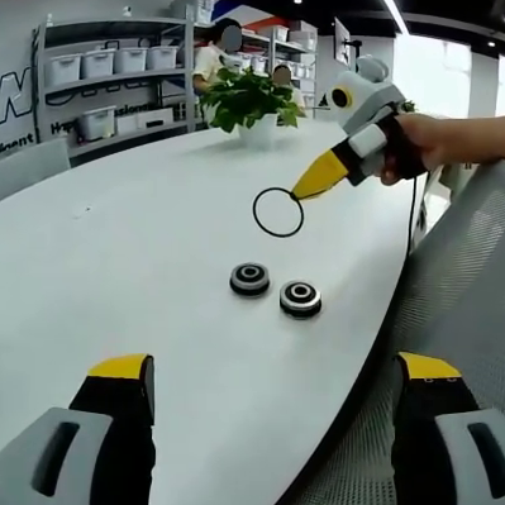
Would the small metal wheel at <248, 276> go between two walls 2 cm apart?
a. No
b. Yes
Answer:
a
Depth-wise, which is further back, the green plant at <243, 98> or the small metal wheel at <248, 276>?
a. the green plant
b. the small metal wheel
Answer:
a
